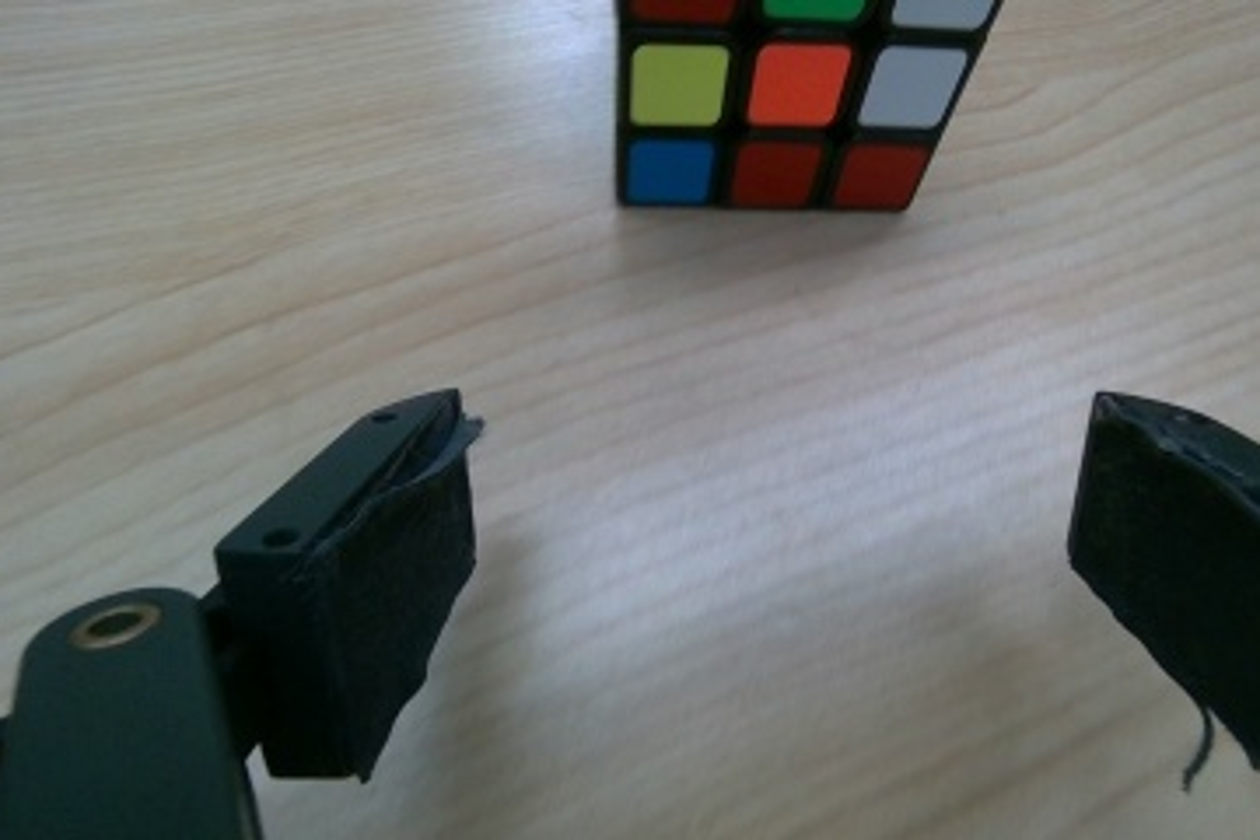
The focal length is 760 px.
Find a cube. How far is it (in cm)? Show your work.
Location: (796, 99)
Edge pixels: (617, 105), (953, 105)
Apparent size = 953 - 617 = 336 px
Real size ≈ 5.6 cm
Depth = focal length * real size / apparent size = 760 * 5.6 / 336 = 12.7 cm
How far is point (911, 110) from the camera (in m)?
0.127
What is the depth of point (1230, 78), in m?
0.174
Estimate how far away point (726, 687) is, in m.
0.104
